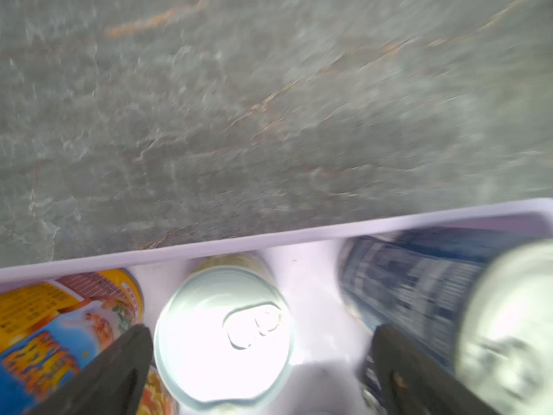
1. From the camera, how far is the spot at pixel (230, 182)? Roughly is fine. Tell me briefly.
Looking through the camera, the spot at pixel (230, 182) is about 0.19 meters away.
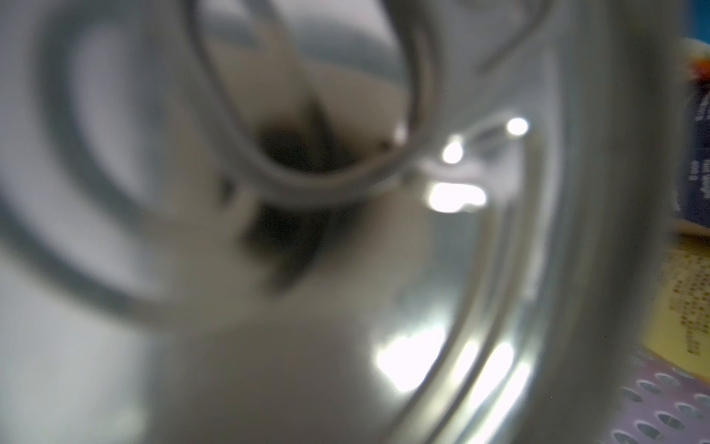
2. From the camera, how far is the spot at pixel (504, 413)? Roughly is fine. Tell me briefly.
Looking through the camera, the spot at pixel (504, 413) is about 0.06 meters away.
